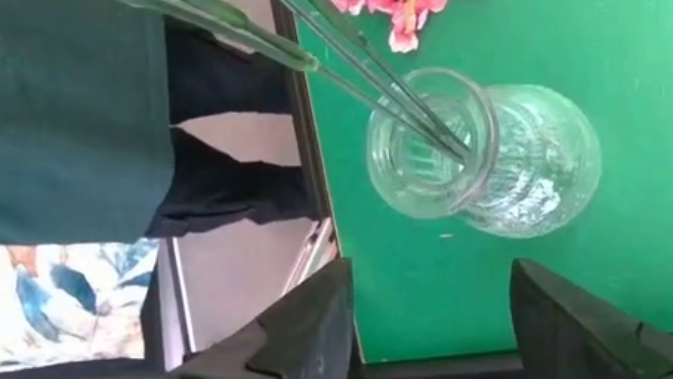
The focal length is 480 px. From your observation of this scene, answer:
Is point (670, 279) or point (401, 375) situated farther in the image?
point (401, 375)

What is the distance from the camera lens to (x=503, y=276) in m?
0.270

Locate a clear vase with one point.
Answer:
(500, 160)

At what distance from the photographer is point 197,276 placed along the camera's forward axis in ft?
5.869

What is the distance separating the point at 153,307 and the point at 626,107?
178.1 centimetres

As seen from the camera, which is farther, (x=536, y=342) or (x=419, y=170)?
(x=419, y=170)

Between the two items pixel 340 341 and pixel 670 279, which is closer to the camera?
pixel 340 341

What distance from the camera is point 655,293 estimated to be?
0.703 feet

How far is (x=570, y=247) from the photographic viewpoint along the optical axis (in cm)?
24.4

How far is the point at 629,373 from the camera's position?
0.185 ft

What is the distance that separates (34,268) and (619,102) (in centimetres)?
160.1

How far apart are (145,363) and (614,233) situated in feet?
6.020

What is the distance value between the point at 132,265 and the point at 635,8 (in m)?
1.725

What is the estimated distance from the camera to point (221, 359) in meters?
0.064

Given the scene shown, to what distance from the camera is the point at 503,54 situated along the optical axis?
0.898ft

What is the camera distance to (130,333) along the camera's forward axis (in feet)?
5.532

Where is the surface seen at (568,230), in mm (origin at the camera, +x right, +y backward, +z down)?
(126, -245, 22)

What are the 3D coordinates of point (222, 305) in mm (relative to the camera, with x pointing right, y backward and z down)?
(-391, -1702, 406)
